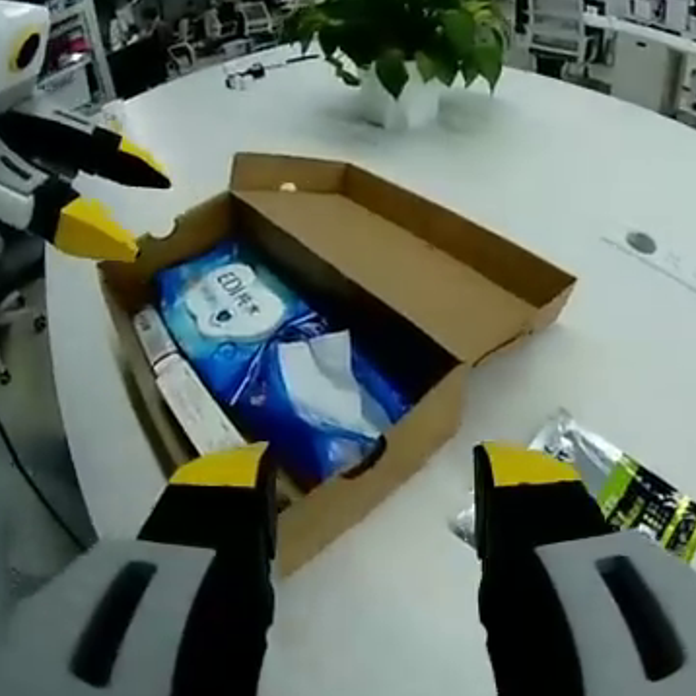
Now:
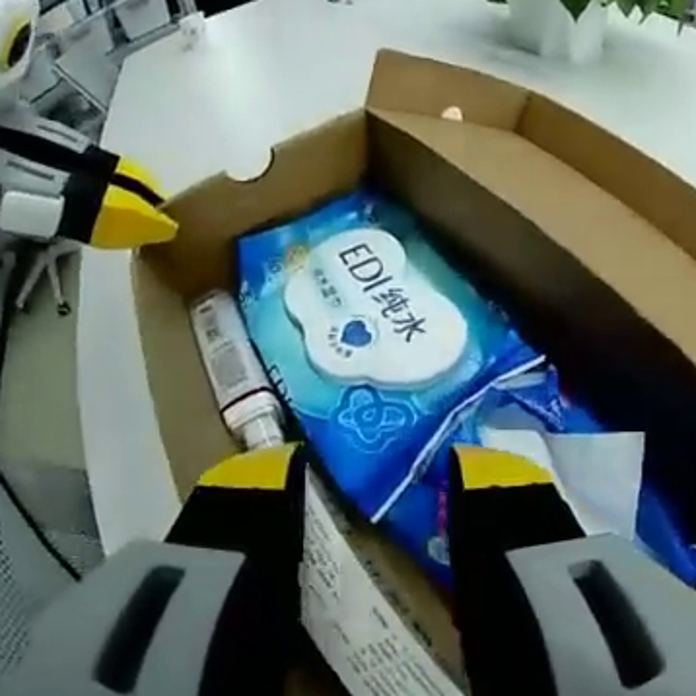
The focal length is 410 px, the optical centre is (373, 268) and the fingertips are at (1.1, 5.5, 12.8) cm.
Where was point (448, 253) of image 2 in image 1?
[279, 272]
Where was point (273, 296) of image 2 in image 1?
[179, 305]
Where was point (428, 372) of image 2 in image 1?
[260, 330]
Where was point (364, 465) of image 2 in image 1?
[227, 378]
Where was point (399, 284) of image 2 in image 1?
[249, 290]
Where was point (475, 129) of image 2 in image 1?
[303, 196]
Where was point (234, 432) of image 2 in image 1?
[158, 376]
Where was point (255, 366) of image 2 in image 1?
[169, 340]
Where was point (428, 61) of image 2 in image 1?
[270, 155]
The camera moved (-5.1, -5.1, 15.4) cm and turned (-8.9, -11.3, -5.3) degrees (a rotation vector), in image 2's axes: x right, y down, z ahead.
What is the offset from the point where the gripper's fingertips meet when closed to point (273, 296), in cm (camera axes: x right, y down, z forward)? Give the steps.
Match in image 1: (179, 305)
Lens distortion: noticeable, but triangulation still works here
Without the rotation = (179, 305) rotated by (8.9, 11.3, 5.3) degrees = (271, 227)
Parallax in y = 227 - 296 = -69 px
Pixels from centre = 227 - 268 = -41 px
Depth = (focal length * move down - pixels from centre * move ahead) / parallax = (410 * (-5.1) - (-41) * 15.4) / (-69) = (-2091 - (-631.4)) / (-69) = -1459.6 / (-69) = 21.2 cm
Right of the camera = (x - centre x) * depth / focal length = (273 - 373) * 21.2 / 410 = -5.2 cm
Down from the camera = (y - centre y) * depth / focal length = (296 - 268) * 21.2 / 410 = 1.4 cm
From the fingertips = (right, down, depth) - fingertips = (-5.2, 1.4, 21.2) - (1.1, 5.5, 12.8) = (-6.3, -4.1, 8.4) cm
Is that point where the fingertips would close? no
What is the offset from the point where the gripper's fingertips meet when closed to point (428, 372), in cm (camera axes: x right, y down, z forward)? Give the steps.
Match in image 1: (260, 330)
Lens distortion: small
Without the rotation = (260, 330) rotated by (8.9, 11.3, 5.3) degrees = (342, 258)
Parallax in y = 258 - 372 = -114 px
Pixels from centre = 258 - 268 = -10 px
Depth = (focal length * move down - pixels from centre * move ahead) / parallax = (410 * (-5.1) - (-10) * 15.4) / (-114) = (-2091 - (-154)) / (-114) = -1937 / (-114) = 17.0 cm
Right of the camera = (x - centre x) * depth / focal length = (428 - 373) * 17.0 / 410 = 2.3 cm
Down from the camera = (y - centre y) * depth / focal length = (372 - 268) * 17.0 / 410 = 4.3 cm
From the fingertips = (right, down, depth) - fingertips = (2.3, 4.3, 17.0) - (1.1, 5.5, 12.8) = (1.2, -1.2, 4.2) cm
Is that point where the fingertips would close? no
